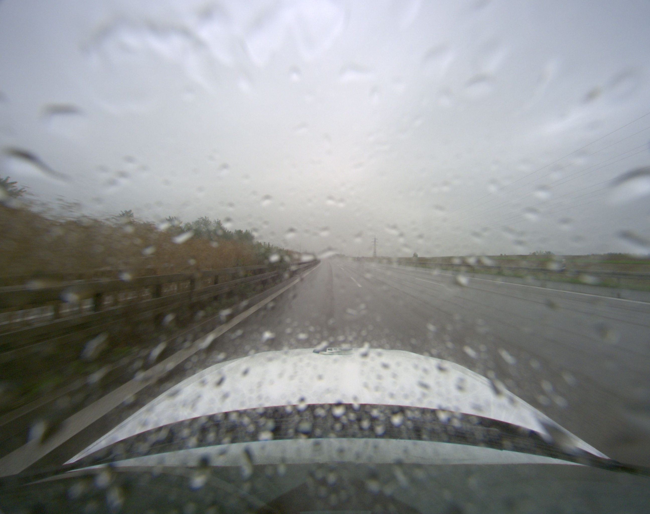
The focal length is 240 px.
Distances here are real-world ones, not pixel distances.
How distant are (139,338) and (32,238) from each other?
1.95 metres

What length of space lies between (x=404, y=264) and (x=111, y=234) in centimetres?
4541

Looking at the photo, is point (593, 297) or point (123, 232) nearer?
point (123, 232)

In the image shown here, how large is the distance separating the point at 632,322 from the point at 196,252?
11137mm

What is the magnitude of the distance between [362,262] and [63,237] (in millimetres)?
55853

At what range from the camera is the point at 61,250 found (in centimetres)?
378

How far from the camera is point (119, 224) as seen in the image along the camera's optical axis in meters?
5.50

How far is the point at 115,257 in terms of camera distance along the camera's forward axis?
457cm

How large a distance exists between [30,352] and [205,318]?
3.12 m

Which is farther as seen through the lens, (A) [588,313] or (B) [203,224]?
(B) [203,224]

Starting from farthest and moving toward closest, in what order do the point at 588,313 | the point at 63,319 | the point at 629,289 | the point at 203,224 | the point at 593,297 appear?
the point at 203,224 → the point at 629,289 → the point at 593,297 → the point at 588,313 → the point at 63,319

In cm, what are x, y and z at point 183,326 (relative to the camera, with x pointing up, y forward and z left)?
(-146, 512, 308)

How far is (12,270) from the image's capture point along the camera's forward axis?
3.08 m

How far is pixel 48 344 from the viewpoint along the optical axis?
2.81 meters

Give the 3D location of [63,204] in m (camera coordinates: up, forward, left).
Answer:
(0.82, 3.94, 4.31)

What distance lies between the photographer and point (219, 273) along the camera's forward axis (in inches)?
299

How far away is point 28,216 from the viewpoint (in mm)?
3575

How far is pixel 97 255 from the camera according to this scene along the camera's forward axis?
4220 mm

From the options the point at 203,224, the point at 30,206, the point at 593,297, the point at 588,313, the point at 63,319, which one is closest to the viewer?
the point at 63,319

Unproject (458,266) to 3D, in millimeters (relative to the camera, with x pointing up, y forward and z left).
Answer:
(-1154, 26974, -14258)

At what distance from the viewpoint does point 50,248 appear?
11.7 ft

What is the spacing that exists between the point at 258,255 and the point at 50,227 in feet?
30.9

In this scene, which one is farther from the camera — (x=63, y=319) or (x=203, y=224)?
(x=203, y=224)
